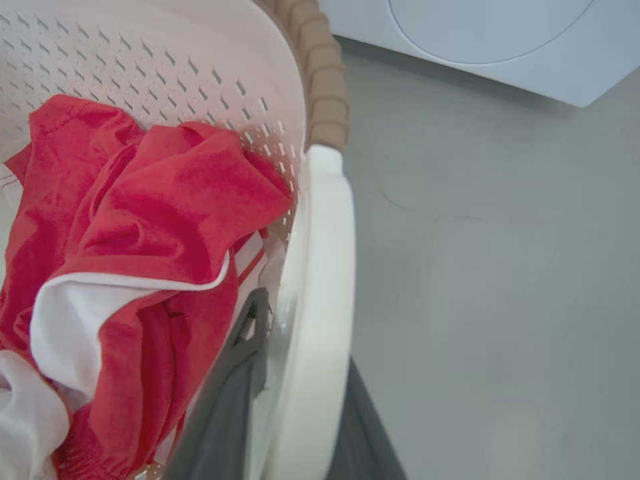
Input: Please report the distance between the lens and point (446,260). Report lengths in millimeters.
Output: Maybe 238 mm.
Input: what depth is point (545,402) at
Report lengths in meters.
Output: Approximately 0.224 m.
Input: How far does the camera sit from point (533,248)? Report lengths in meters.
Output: The depth is 0.241 m.
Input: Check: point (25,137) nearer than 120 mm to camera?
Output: Nope
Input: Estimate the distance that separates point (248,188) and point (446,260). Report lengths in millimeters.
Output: About 166 mm, straight-line.
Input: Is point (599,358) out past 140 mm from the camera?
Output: Yep
